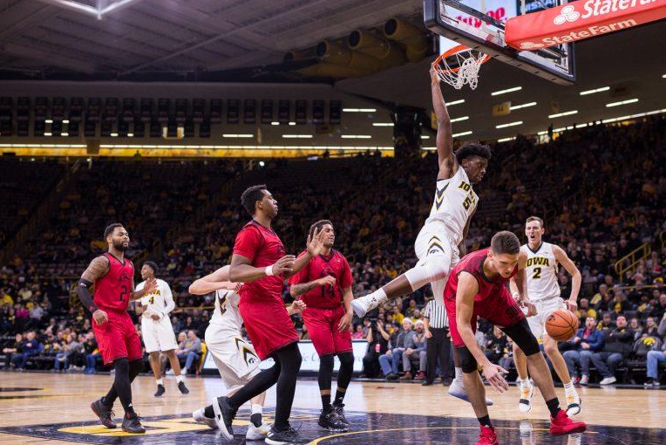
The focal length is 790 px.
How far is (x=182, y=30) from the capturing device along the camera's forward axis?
26551 mm

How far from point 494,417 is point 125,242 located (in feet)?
13.7

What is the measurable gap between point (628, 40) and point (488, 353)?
12.2 meters

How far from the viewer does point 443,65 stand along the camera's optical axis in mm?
9339

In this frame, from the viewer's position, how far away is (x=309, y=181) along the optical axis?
32606 millimetres

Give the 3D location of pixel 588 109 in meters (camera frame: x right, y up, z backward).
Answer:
(10.03, 4.43, -30.40)

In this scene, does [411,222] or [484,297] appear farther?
[411,222]

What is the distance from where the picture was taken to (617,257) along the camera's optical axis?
62.0 ft

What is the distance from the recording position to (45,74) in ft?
104

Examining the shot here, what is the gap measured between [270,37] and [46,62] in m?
9.67

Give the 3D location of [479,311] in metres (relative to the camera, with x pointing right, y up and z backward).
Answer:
(1.15, -0.70, -6.17)

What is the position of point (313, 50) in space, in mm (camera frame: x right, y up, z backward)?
(-690, 6096, -27801)

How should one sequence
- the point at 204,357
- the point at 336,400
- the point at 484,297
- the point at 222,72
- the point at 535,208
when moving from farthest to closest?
the point at 222,72
the point at 535,208
the point at 204,357
the point at 336,400
the point at 484,297

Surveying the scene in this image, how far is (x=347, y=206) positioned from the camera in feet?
98.3

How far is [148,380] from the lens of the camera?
58.1 feet

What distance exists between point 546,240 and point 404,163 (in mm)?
10574

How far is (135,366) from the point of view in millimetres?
7765

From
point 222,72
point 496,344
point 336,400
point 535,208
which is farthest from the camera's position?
point 222,72

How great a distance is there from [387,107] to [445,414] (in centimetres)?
2514

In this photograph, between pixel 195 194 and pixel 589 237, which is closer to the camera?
pixel 589 237

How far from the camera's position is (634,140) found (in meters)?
25.1

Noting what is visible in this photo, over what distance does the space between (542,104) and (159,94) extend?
15.4m

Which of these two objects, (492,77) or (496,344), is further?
(492,77)
